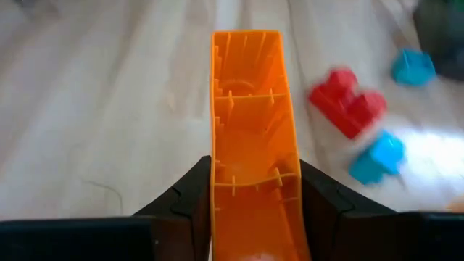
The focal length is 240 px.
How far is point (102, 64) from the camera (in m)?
0.233
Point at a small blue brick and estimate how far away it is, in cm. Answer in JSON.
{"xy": [413, 69], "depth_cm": 26.0}
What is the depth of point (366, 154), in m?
0.181
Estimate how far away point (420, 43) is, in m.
0.328
